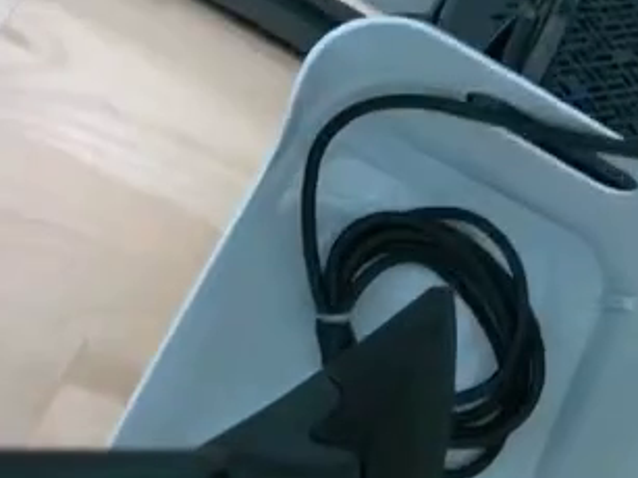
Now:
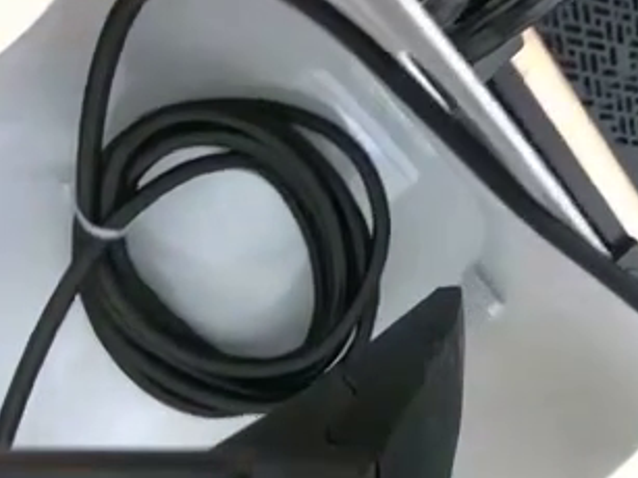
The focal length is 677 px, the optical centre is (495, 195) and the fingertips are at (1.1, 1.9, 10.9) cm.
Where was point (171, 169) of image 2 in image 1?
[370, 265]
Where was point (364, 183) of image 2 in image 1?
[498, 246]
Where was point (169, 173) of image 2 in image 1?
[369, 268]
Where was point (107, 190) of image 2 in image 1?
[331, 287]
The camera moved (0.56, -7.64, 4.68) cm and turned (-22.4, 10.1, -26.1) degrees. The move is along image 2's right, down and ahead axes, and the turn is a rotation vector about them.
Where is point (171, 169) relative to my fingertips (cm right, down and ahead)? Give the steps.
Same point in image 1: (370, 265)
Lens distortion: small
With the camera's turn undone = (370, 265) rotated by (22.4, -10.1, 26.1) degrees = (277, -100)
Parallax in y = -100 - 169 = -269 px
Pixels from centre = -100 - 195 = -295 px
Depth = (focal length * move down - pixels from centre * move ahead) / parallax = (677 * (-7.64) - (-295) * 4.68) / (-269) = (-5172.28 - (-1380.6)) / (-269) = -3791.68 / (-269) = 14.1 cm
Right of the camera = (x - centre x) * depth / focal length = (171 - 495) * 14.1 / 677 = -6.7 cm
Down from the camera = (y - centre y) * depth / focal length = (169 - 195) * 14.1 / 677 = -0.5 cm
From the fingertips = (right, down, depth) - fingertips = (-6.7, -0.5, 14.1) - (1.1, 1.9, 10.9) = (-7.8, -2.4, 3.2) cm
Would the fingertips close on that exact spot? no
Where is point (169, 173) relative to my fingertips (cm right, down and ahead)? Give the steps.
Same point in image 1: (369, 268)
Lens distortion: small
With the camera's turn undone = (369, 268) rotated by (22.4, -10.1, 26.1) degrees = (274, -98)
Parallax in y = -98 - 173 = -271 px
Pixels from centre = -98 - 195 = -293 px
Depth = (focal length * move down - pixels from centre * move ahead) / parallax = (677 * (-7.64) - (-293) * 4.68) / (-271) = (-5172.28 - (-1371.24)) / (-271) = -3801.04 / (-271) = 14.0 cm
Right of the camera = (x - centre x) * depth / focal length = (169 - 495) * 14.0 / 677 = -6.7 cm
Down from the camera = (y - centre y) * depth / focal length = (173 - 195) * 14.0 / 677 = -0.5 cm
From the fingertips = (right, down, depth) - fingertips = (-6.7, -0.5, 14.0) - (1.1, 1.9, 10.9) = (-7.8, -2.4, 3.1) cm
Would the fingertips close on that exact spot? no
